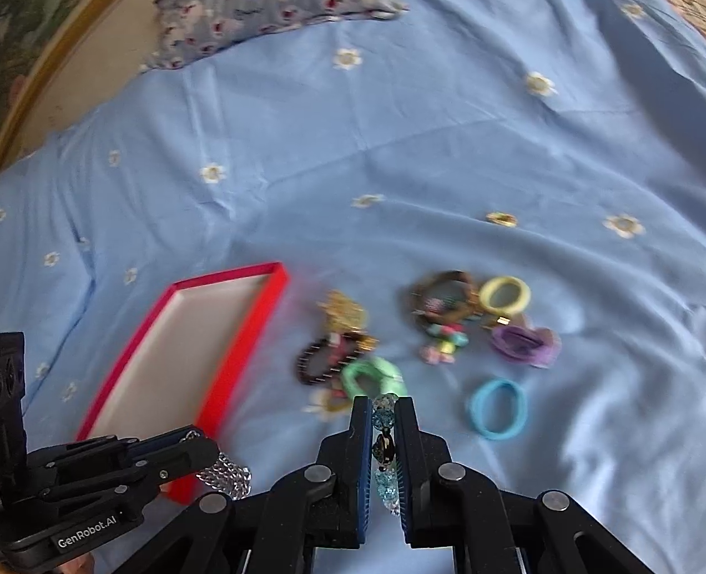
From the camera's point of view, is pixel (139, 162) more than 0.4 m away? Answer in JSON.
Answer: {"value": true}
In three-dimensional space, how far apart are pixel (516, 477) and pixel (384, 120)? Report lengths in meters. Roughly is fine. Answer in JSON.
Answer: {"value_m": 0.53}
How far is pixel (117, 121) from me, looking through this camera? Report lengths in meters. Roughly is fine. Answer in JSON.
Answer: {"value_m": 0.60}
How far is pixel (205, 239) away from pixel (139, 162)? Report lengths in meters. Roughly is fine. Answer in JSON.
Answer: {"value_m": 0.28}
